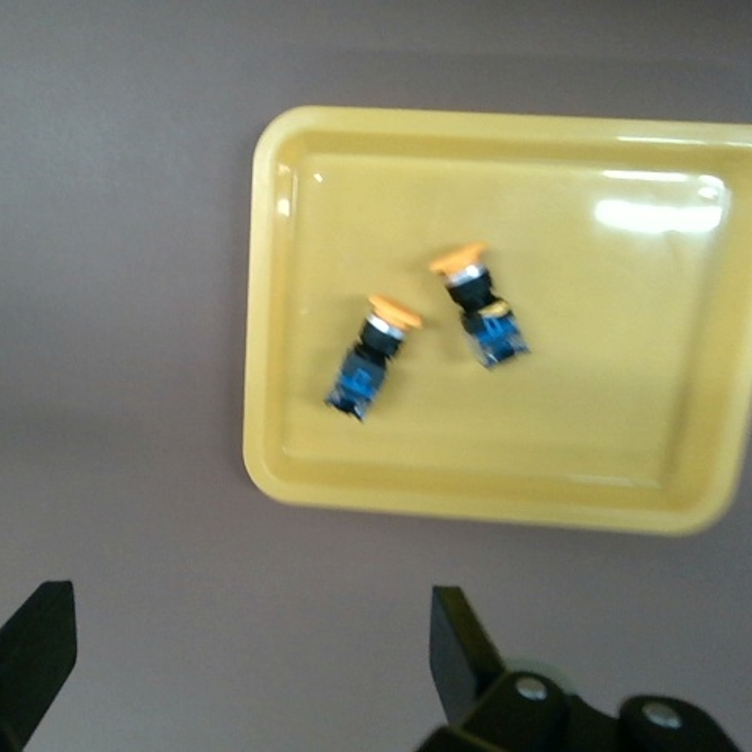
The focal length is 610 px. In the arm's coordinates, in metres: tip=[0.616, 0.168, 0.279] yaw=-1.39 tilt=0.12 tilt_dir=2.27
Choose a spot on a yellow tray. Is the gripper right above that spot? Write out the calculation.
Yellow tray: pixel (636, 234)
Going straight down, the gripper lands at: (319, 392)
Error right in the picture ~ 0.213 m
Error up in the picture ~ 0.109 m
Picture right, in the arm's axes = (cos(yaw), sin(yaw)) = (cos(-1.39), sin(-1.39)) = (0.180, -0.984)
Picture up, in the arm's axes = (-sin(yaw), cos(yaw)) = (0.984, 0.180)
Move = error right * picture right + error up * picture up = 0.213 * (0.180, -0.984) + 0.109 * (0.984, 0.180) = (0.146, -0.190) m
Goal = tip + move = (0.616, 0.168) + (0.146, -0.190) = (0.762, -0.022) m
Distance to move = sqrt(0.146**2 + (-0.190)**2) = 0.240 m
Lined up (within 0.02 m)? 0.240 >= 0.02, so no
